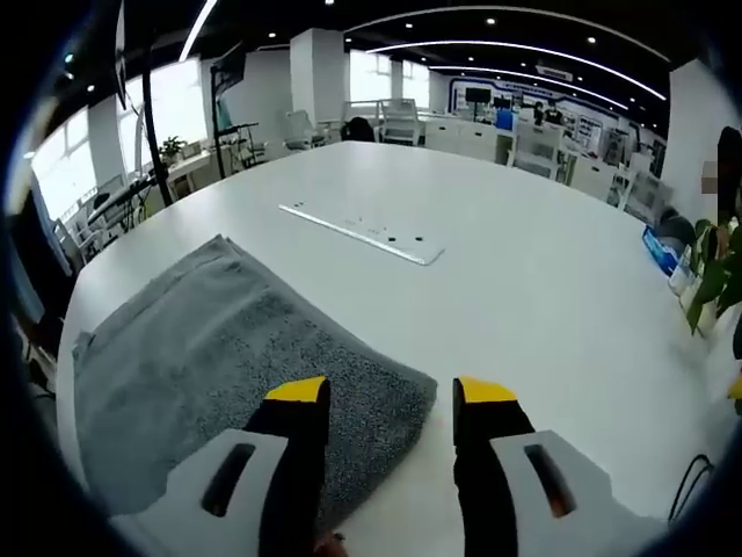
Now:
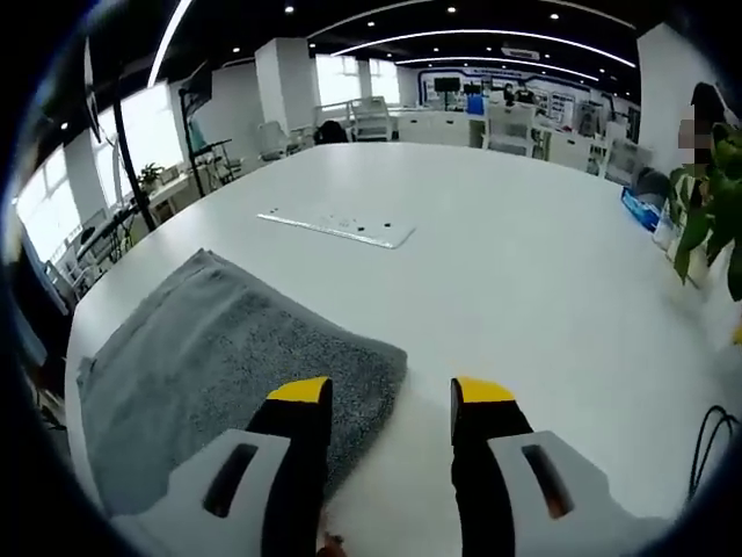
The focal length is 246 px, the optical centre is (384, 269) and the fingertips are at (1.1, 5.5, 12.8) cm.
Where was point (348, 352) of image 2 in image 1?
[377, 375]
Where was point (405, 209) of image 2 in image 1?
[432, 221]
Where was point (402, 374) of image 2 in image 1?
[431, 403]
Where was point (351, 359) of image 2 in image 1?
[380, 382]
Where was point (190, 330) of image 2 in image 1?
[202, 323]
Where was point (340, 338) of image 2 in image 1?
[369, 358]
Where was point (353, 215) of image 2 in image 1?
[383, 222]
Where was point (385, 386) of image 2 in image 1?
[415, 416]
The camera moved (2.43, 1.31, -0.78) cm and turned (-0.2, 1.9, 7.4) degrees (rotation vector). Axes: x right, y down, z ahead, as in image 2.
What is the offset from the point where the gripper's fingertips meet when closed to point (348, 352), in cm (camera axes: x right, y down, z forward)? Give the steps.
Match in image 1: (377, 375)
Lens distortion: small
With the camera's turn undone = (377, 375) rotated by (0.2, -1.9, -7.4) degrees = (383, 375)
Disparity in x = 383 − 348 = 35 px
Pixels from centre = 383 − 384 = -1 px
Depth = (focal length × move right − pixels from centre × move ahead) / disparity = (246 × 2.43 − (-1) × (-0.78)) / 35 = (597.78 − 0.78) / 35 = 597 / 35 = 17.1 cm
Right of the camera ≈ -2.7 cm
Down from the camera ≈ 6.0 cm
Offset = (right, down, depth) − fingertips = (-2.7, 6.0, 17.1) − (1.1, 5.5, 12.8) = (-3.8, 0.5, 4.3) cm
If I closed now, would that point be between the fingertips? no
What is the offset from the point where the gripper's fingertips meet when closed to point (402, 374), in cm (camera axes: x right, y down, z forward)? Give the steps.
Match in image 1: (431, 403)
Lens distortion: too large to triangulate
Estimated depth ≈ 14.4 cm
Right of the camera ≈ 1.1 cm
Down from the camera ≈ 6.6 cm
Offset = (right, down, depth) − fingertips = (1.1, 6.6, 14.4) − (1.1, 5.5, 12.8) = (0.0, 1.1, 1.6) cm
If I closed now, would that point be between the fingertips? no
